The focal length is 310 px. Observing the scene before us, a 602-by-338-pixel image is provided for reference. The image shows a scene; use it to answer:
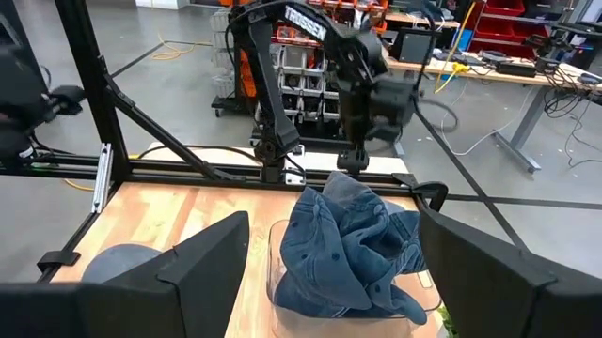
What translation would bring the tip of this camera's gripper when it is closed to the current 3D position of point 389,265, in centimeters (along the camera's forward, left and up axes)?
(26.4, -9.7, -9.8)

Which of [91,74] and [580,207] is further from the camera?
[580,207]

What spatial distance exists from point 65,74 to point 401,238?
3715 mm

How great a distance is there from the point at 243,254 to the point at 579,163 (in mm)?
3694

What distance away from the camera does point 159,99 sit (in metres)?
2.885

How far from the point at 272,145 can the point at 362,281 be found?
0.402m

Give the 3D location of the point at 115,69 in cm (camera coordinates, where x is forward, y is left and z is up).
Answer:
(338.6, 210.5, 114.3)

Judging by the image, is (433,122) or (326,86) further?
(433,122)

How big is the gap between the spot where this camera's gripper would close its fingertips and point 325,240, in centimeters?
29.2

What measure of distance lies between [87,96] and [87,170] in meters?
0.222

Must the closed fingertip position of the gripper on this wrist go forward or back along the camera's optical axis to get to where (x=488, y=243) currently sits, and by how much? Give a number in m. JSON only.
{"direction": "back", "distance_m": 0.033}

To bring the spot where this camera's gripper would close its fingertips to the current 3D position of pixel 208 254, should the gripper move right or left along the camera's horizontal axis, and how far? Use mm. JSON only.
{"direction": "left", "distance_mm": 33}

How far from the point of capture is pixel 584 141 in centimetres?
311.8

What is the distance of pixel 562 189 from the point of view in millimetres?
2406

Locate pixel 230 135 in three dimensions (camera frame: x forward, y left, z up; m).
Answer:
(2.487, 0.585, 0.285)

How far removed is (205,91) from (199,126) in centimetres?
75.8

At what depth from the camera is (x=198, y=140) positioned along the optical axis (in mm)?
2375

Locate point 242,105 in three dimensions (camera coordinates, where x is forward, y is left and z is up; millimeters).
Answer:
(2773, 549, 592)

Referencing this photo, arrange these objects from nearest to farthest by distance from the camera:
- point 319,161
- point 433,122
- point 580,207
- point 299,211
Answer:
point 299,211
point 319,161
point 580,207
point 433,122

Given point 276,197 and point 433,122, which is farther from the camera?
point 433,122

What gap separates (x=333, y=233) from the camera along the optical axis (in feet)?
1.280

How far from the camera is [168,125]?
2.519m

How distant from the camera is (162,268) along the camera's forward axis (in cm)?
6.5

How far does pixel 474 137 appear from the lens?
2967 mm

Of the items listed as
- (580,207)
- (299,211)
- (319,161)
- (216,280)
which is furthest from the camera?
(580,207)

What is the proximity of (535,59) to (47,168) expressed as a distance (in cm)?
303.8

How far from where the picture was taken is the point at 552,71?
2.266 m
